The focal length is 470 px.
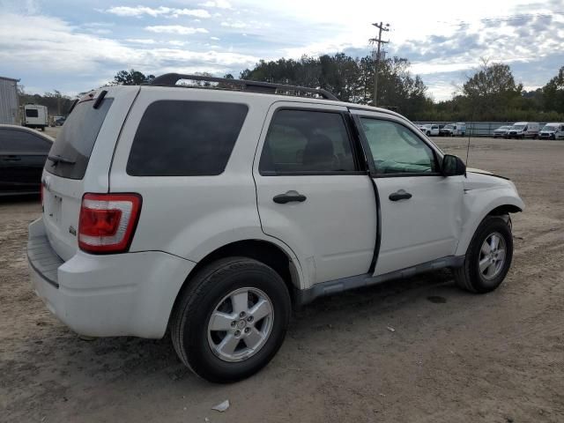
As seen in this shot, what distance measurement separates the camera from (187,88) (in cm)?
291

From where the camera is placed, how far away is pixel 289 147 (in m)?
3.30

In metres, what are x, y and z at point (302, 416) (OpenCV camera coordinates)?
(0.12, 1.20, 2.73)

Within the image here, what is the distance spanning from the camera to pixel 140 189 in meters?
2.59

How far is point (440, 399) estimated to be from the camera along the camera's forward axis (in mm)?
2893

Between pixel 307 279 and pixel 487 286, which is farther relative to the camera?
pixel 487 286

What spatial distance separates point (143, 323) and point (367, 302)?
246 cm

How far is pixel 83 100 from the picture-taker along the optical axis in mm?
3336

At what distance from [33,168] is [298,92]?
7337 millimetres

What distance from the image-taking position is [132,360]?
11.0ft

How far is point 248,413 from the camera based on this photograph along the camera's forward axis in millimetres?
2754

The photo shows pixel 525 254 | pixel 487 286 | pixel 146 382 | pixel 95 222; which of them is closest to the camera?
pixel 95 222

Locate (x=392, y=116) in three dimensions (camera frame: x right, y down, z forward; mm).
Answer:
(954, -817, 4012)

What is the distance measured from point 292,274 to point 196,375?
94 centimetres

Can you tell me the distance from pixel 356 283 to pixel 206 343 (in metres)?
1.35

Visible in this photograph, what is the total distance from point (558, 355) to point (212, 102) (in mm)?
3094

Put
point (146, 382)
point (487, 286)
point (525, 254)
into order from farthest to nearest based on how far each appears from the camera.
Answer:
point (525, 254)
point (487, 286)
point (146, 382)

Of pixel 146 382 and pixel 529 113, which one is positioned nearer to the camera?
pixel 146 382

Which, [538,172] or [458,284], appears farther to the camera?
[538,172]

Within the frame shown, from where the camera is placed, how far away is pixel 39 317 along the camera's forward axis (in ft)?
13.3

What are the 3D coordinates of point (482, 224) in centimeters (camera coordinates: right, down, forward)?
(196, 13, 456)

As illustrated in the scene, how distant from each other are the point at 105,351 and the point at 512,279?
423cm

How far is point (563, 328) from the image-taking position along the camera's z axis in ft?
12.9
